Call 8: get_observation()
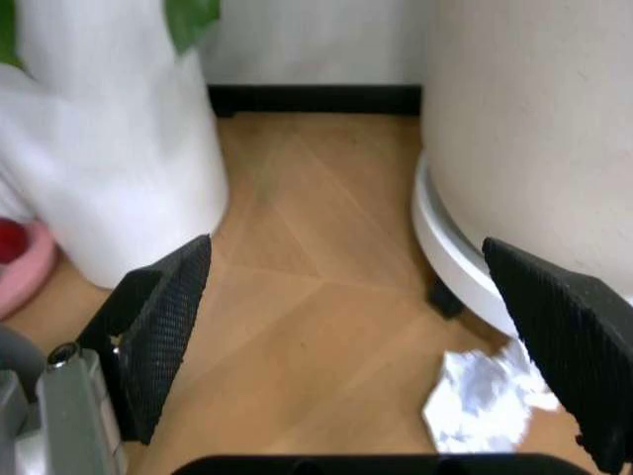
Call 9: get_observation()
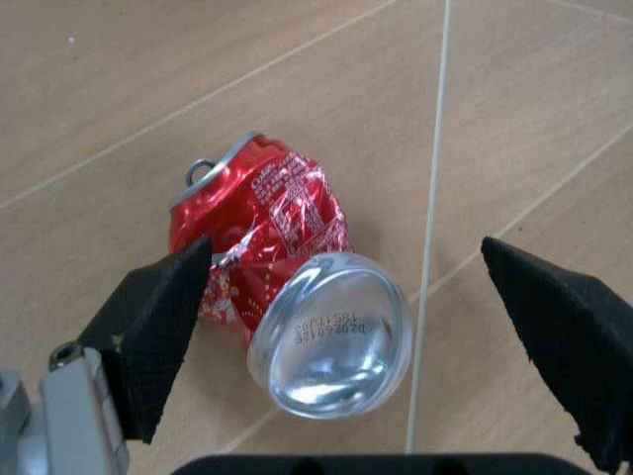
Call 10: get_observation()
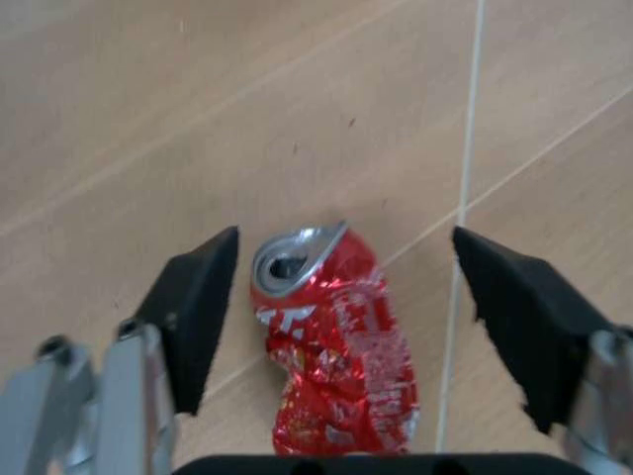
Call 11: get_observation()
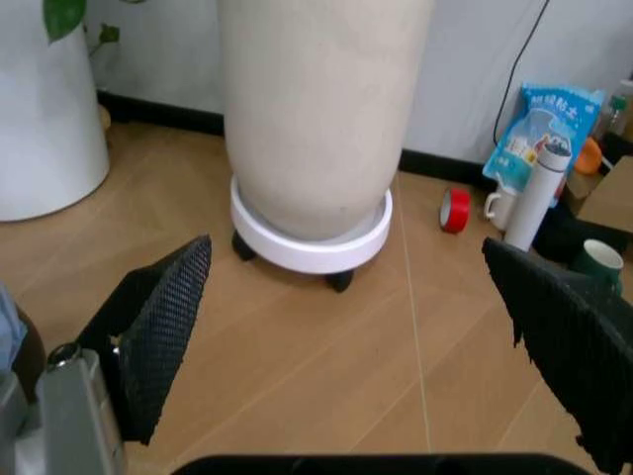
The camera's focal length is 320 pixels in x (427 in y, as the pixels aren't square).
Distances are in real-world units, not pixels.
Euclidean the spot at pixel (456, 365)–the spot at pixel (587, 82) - 79.7 centimeters
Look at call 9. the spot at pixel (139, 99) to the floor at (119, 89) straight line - 1.5 centimeters
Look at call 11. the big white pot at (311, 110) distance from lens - 50.3 centimeters
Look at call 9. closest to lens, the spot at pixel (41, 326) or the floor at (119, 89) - the spot at pixel (41, 326)
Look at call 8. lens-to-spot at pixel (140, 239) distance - 55.4 centimeters
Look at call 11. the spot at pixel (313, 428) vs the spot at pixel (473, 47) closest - the spot at pixel (313, 428)
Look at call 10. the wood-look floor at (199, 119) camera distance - 24.3 centimeters
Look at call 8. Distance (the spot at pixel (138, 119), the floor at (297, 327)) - 34.1 centimeters
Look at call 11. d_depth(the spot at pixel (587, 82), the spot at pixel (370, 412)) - 36.4 centimeters
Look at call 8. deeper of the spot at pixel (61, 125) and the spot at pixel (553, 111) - the spot at pixel (61, 125)
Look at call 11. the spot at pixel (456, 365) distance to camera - 63.4 centimeters
